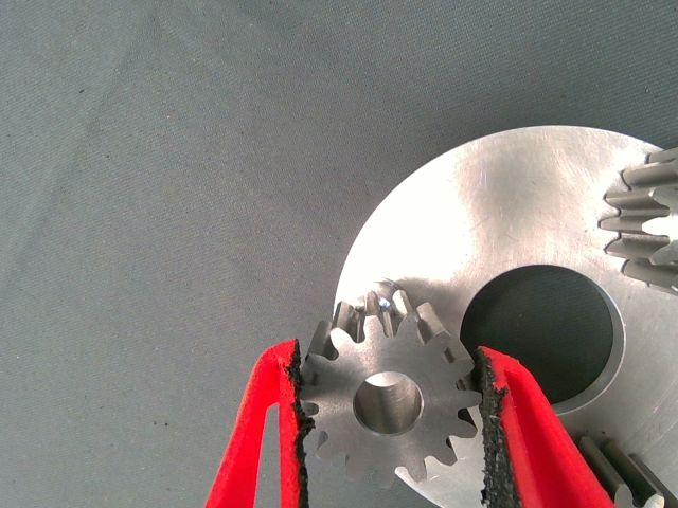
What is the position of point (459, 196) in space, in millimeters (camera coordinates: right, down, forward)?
(36, -20, 130)

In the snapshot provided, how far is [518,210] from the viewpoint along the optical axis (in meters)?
0.127

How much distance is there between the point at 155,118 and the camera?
0.150 metres

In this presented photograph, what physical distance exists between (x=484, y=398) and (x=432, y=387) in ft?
0.035

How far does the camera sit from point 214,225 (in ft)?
0.498

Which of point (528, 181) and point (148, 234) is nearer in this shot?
point (528, 181)

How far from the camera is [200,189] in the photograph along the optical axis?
5.94 inches

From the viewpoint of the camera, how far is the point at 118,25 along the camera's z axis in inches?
5.84

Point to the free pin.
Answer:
(382,301)

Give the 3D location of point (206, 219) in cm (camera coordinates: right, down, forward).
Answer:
(-5.2, -1.4, 15.2)

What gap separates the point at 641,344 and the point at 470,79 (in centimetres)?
9.9

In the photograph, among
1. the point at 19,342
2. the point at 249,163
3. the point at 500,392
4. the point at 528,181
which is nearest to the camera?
the point at 500,392

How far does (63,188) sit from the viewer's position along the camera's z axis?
160 mm

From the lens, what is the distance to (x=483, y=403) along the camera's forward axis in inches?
3.45

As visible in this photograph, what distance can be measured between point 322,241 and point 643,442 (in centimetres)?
12.2

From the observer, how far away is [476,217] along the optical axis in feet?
0.426

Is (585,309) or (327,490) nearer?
(585,309)

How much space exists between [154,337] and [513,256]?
5.33 inches
